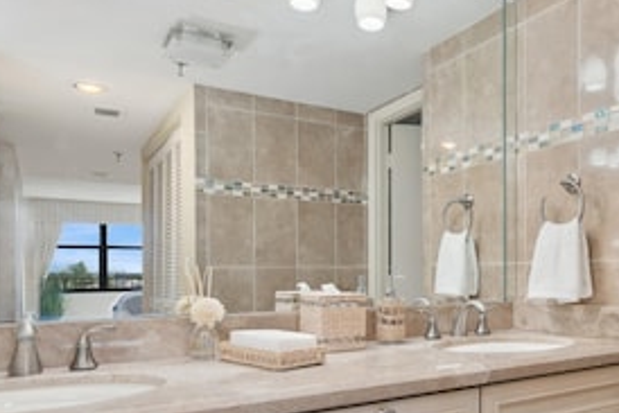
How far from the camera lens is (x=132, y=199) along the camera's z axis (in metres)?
1.56

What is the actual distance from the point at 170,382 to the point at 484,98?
4.74ft

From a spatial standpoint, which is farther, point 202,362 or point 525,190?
point 525,190

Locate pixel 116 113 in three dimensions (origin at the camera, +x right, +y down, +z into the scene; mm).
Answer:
(-445, -211, 1600)

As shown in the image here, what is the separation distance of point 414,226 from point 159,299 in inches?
33.2

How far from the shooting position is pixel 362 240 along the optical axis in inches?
71.6

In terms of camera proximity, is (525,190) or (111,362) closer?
(111,362)

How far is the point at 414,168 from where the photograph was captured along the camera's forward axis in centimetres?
196

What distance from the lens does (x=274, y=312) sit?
1.66m

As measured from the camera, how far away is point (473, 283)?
6.43 feet

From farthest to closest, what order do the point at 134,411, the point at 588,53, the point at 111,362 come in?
the point at 588,53
the point at 111,362
the point at 134,411

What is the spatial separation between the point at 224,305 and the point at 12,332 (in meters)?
0.46

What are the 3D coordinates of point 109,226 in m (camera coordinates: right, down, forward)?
(-0.45, 0.06, 1.53)

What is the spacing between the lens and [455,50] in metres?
2.04

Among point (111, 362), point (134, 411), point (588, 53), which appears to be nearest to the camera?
point (134, 411)

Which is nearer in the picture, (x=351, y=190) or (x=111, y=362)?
(x=111, y=362)

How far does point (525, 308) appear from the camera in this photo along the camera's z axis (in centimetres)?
189

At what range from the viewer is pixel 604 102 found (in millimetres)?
1654

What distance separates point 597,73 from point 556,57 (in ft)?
0.63

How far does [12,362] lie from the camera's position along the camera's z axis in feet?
4.41

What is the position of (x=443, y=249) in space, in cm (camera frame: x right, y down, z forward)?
(48, 15, 197)

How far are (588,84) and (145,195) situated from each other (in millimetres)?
1325

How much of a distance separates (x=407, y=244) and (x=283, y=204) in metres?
0.46
